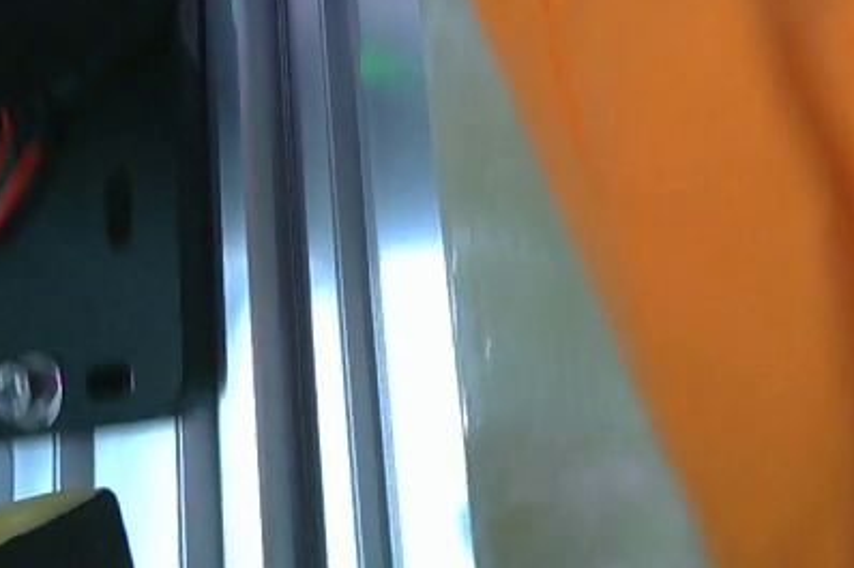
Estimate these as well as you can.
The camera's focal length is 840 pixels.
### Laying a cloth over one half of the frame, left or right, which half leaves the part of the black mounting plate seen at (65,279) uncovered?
right

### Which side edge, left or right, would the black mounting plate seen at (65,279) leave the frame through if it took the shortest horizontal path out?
left

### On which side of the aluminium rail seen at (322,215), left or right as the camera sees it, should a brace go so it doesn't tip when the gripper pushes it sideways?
left

